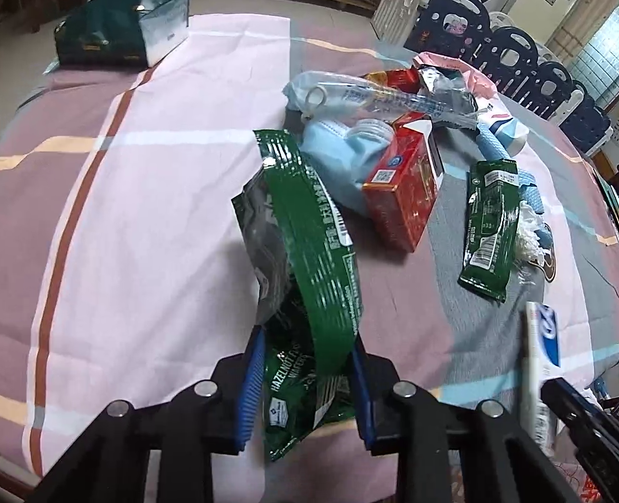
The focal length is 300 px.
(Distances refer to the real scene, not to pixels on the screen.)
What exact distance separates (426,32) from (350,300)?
60.48 inches

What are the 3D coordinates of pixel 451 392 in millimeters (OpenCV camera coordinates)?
(96, 93, 165)

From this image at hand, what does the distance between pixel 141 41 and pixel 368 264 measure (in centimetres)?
29.9

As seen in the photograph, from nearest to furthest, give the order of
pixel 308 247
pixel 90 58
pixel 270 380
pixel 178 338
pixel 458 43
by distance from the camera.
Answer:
pixel 308 247 < pixel 270 380 < pixel 178 338 < pixel 90 58 < pixel 458 43

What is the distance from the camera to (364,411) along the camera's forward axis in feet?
0.23

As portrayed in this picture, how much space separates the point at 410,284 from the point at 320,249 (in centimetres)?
12.3

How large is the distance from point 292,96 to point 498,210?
0.19 metres

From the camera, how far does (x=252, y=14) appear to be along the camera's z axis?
12.88 inches

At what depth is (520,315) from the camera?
208 millimetres

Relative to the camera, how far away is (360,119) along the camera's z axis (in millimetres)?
198

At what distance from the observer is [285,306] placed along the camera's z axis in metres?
0.11

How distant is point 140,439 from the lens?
0.190ft

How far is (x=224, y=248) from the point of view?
17.4 centimetres

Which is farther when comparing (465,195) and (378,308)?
(465,195)

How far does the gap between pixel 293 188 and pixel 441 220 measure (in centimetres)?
17.6

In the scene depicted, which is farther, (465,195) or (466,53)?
(466,53)

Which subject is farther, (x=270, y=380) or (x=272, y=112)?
(x=272, y=112)

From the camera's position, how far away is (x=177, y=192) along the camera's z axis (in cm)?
18.2

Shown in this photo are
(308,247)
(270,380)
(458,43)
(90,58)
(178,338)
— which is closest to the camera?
(308,247)

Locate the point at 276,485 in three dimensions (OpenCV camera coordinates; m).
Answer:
(-0.017, 0.124, 0.120)

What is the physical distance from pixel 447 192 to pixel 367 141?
110 millimetres

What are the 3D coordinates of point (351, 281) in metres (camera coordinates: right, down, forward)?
(0.014, 0.010, 0.100)

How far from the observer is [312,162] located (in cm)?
19.1
